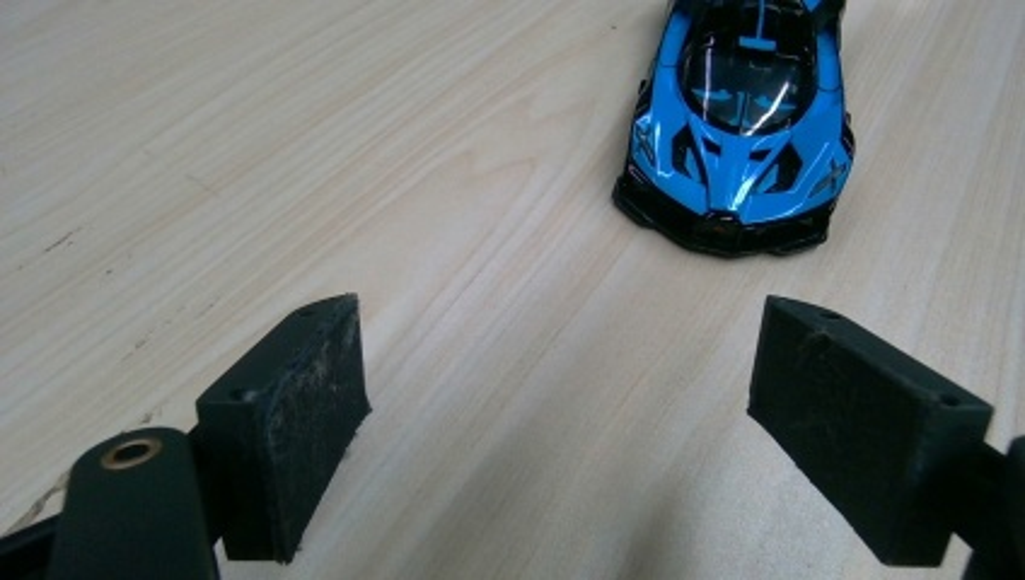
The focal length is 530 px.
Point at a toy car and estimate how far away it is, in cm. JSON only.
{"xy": [731, 182], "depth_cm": 15.8}
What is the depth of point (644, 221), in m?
0.17
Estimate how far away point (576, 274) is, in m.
0.16
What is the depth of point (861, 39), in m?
0.23
